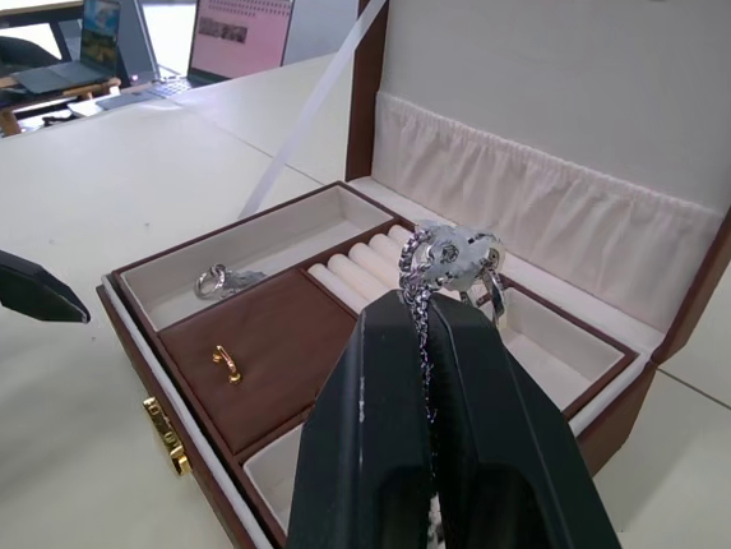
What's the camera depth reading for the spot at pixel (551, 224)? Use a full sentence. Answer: The spot at pixel (551, 224) is at a depth of 27.0 cm.
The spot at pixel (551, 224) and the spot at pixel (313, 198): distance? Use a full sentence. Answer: The actual distance between the spot at pixel (551, 224) and the spot at pixel (313, 198) is close to 15.2 cm.
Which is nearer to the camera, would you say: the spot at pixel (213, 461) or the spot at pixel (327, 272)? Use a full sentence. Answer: Out of the spot at pixel (213, 461) and the spot at pixel (327, 272), closest to the camera is the spot at pixel (213, 461).
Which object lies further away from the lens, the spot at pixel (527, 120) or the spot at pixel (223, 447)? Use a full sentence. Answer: From the camera's viewpoint, the farther of the spot at pixel (527, 120) and the spot at pixel (223, 447) is the spot at pixel (527, 120).
